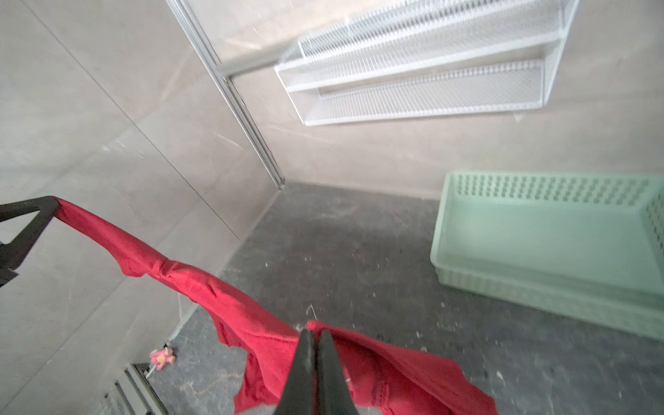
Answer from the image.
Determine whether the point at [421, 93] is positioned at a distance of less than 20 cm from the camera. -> no
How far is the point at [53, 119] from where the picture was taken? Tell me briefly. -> Estimated at 47.7 cm.
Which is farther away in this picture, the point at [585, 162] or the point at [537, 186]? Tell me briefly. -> The point at [537, 186] is more distant.
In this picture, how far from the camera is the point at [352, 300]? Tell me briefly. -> Approximately 53.6 cm.
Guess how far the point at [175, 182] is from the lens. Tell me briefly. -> It's roughly 67.8 cm from the lens.
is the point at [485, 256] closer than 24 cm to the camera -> no
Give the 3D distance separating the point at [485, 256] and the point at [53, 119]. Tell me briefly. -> Just about 93.6 cm.
